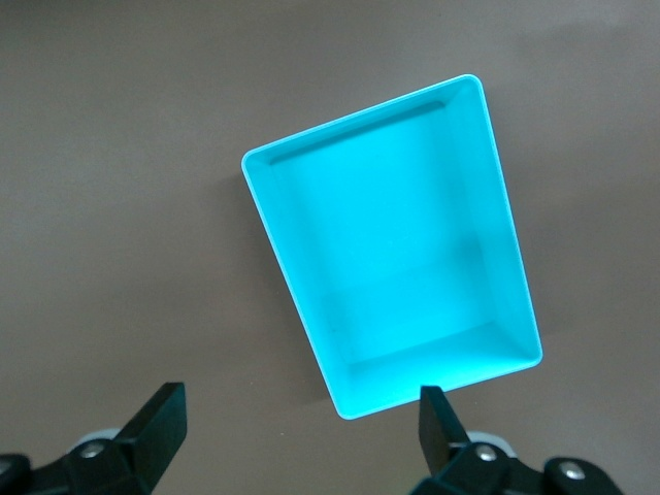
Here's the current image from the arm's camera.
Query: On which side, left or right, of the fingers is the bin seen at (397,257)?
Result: Right
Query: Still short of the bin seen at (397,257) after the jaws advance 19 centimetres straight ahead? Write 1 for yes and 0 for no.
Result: 1
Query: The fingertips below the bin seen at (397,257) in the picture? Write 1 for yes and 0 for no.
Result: 1
